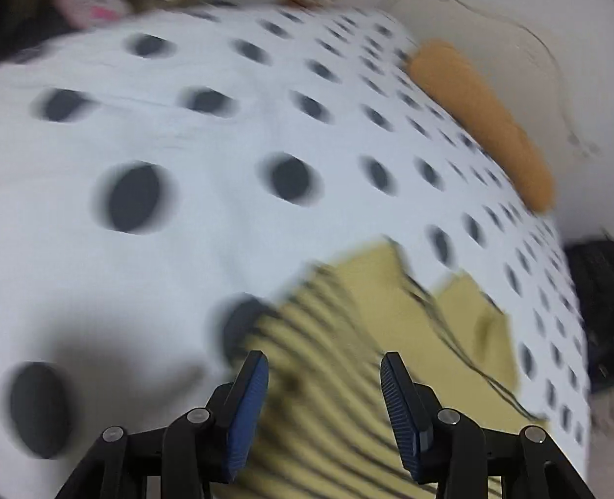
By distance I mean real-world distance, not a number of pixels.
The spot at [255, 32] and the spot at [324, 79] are one hundred sixty-five millimetres apart.
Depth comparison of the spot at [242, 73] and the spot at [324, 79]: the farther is the spot at [324, 79].
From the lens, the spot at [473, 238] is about five hundred five millimetres away.
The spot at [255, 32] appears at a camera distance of four hundred fifty-five millimetres.
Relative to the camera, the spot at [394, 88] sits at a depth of seven hundred twenty millimetres.
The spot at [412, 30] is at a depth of one thousand three hundred seventeen millimetres.
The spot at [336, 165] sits three hundred seventy-six millimetres from the camera.
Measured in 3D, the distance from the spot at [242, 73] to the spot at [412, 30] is one thousand five hundred forty millimetres.
